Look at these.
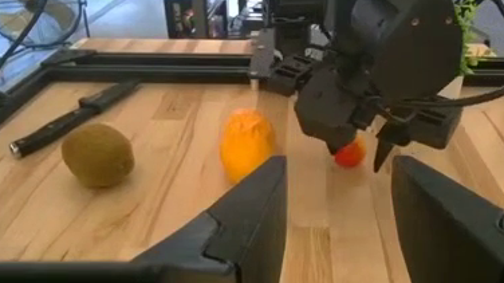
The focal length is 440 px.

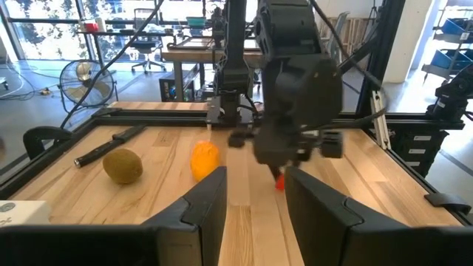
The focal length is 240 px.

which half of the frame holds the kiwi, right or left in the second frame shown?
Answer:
Left
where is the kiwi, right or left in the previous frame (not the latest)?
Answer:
Left
